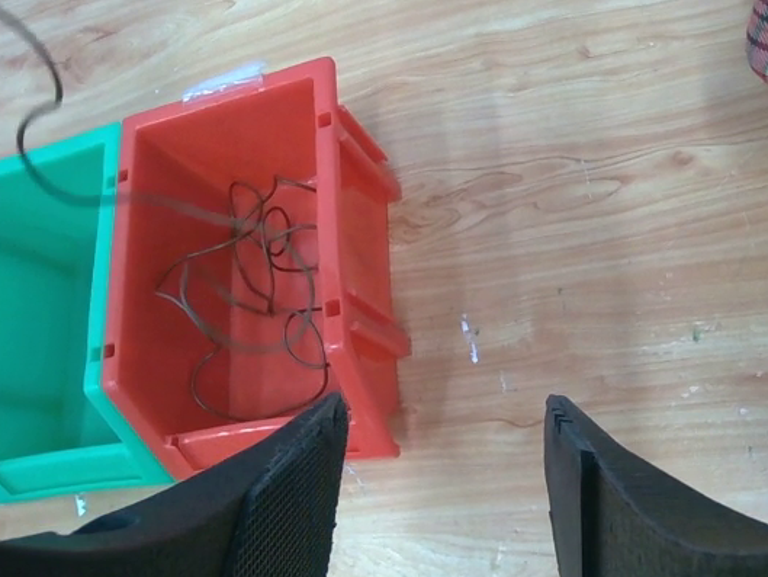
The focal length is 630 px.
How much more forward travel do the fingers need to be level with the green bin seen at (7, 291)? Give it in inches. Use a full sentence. Moving straight along its axis, the tool tip reaches the level of the green bin seen at (7, 291) after 6.6 in.
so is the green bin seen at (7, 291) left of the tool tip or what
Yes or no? Yes
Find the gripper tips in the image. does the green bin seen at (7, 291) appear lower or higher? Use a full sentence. In the image, the green bin seen at (7, 291) appears higher than the gripper tips.
